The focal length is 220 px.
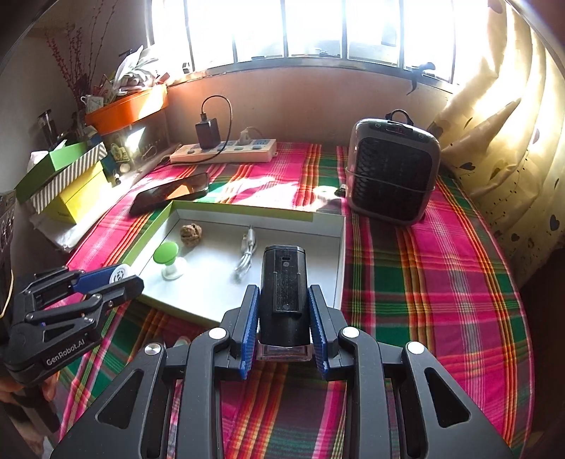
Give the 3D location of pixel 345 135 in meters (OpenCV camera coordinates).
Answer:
(0.159, -0.252, 0.483)

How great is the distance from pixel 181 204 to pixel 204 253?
0.088 meters

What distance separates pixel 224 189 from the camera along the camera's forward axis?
356 millimetres

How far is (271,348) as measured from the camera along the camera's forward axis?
98 millimetres

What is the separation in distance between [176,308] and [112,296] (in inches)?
2.34

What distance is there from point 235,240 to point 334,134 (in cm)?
39.0

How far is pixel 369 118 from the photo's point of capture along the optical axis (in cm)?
43.3

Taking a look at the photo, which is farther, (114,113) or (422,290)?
(114,113)

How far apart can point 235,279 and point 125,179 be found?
1.586 ft

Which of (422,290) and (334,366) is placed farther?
(422,290)

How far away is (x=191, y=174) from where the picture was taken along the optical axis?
0.425 meters

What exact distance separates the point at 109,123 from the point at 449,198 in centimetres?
81.1

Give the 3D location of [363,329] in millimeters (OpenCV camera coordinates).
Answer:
(76, 86, 179)

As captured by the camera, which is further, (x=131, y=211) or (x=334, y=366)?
(x=131, y=211)

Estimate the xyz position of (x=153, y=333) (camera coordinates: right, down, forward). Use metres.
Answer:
(-0.134, 0.100, 0.183)

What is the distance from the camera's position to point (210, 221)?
29.3cm

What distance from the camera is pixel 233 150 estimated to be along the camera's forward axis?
1.401ft

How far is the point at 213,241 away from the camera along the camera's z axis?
0.879 feet

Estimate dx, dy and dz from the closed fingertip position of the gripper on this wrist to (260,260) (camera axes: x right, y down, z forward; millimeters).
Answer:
(-25, -10, 114)

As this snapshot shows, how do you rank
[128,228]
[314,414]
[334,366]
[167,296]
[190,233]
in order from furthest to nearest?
[128,228]
[190,233]
[167,296]
[314,414]
[334,366]

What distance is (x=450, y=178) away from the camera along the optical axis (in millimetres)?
382

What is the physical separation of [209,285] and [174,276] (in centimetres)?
4.7

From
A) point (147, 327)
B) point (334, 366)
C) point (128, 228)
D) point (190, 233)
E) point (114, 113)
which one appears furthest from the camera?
point (114, 113)

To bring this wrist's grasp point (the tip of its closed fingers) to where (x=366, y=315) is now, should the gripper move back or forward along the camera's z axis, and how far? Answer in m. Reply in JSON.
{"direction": "forward", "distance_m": 0.060}

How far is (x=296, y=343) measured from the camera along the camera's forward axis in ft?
0.321

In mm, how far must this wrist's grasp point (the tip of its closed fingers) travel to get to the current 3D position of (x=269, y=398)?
96

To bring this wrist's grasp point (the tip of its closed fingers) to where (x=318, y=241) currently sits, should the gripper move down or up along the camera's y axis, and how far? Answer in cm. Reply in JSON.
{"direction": "up", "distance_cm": 3.1}
